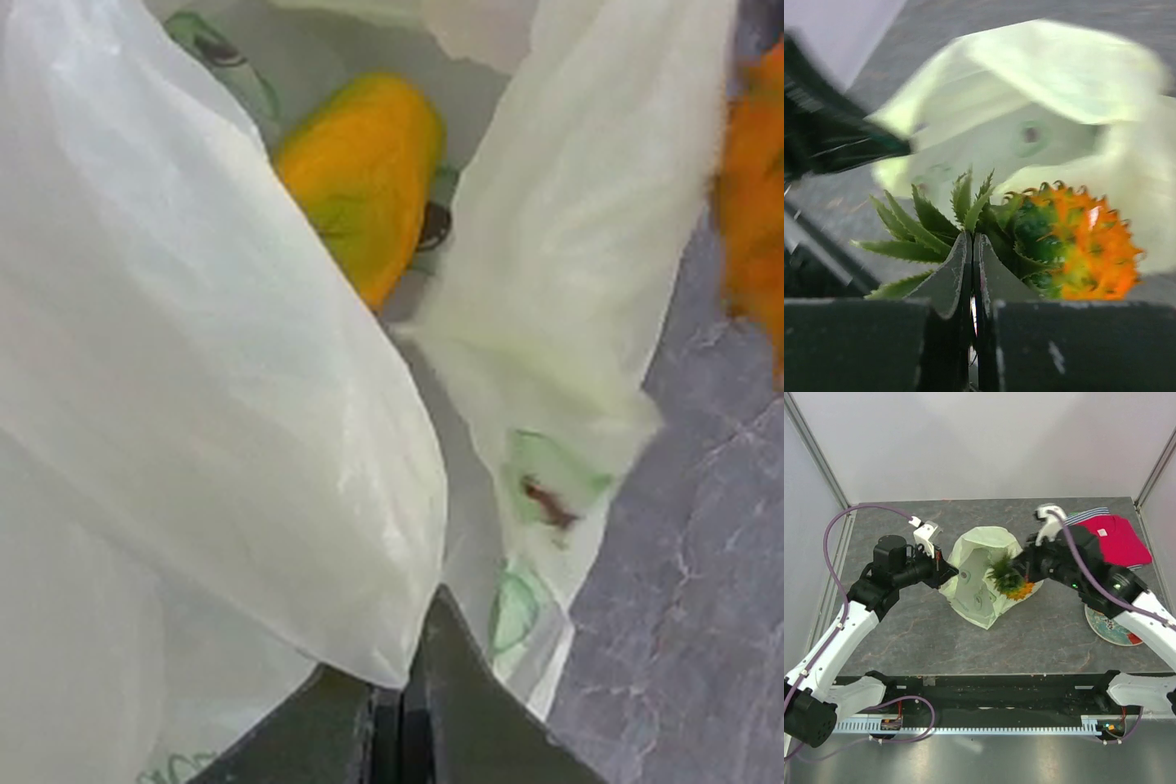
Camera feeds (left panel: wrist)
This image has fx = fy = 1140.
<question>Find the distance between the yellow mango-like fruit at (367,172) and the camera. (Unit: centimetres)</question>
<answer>37.3 centimetres</answer>
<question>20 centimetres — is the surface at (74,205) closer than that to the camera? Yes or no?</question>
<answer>yes</answer>
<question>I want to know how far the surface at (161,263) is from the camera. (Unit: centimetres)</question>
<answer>12.1 centimetres</answer>
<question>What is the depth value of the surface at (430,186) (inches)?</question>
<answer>15.5 inches</answer>
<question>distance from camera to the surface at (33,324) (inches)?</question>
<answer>5.1 inches</answer>
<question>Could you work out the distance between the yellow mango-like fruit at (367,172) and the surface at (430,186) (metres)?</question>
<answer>0.029 metres</answer>
